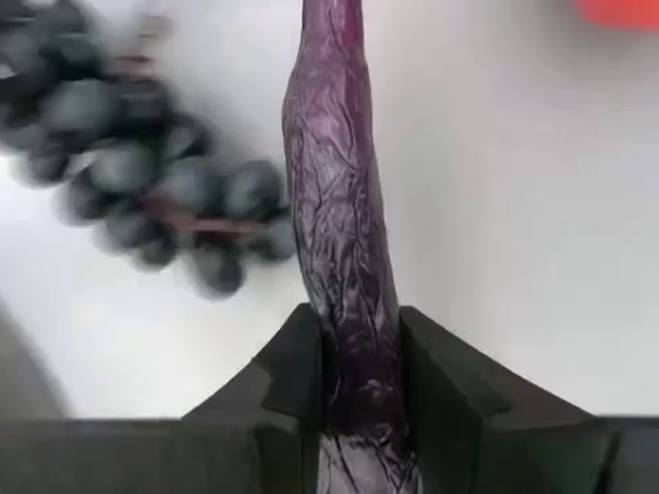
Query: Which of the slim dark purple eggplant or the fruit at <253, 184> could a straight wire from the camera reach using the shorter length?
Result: the slim dark purple eggplant
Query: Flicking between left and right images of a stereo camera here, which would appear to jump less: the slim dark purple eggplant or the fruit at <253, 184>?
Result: the fruit
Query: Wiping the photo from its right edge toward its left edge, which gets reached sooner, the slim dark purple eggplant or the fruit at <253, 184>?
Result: the slim dark purple eggplant
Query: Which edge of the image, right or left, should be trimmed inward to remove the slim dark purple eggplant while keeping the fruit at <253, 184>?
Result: right
